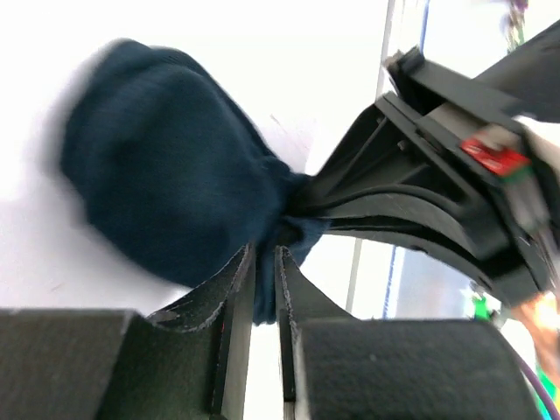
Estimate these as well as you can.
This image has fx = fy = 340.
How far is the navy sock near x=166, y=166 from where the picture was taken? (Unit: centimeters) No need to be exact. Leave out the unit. 13
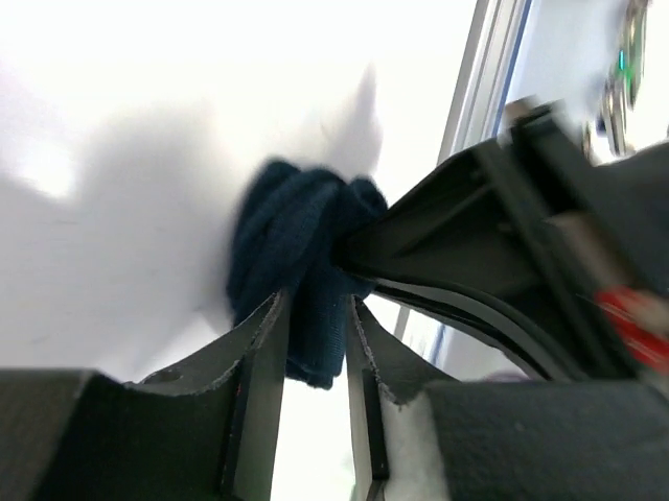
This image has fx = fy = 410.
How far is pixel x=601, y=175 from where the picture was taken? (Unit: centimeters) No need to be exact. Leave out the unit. 11
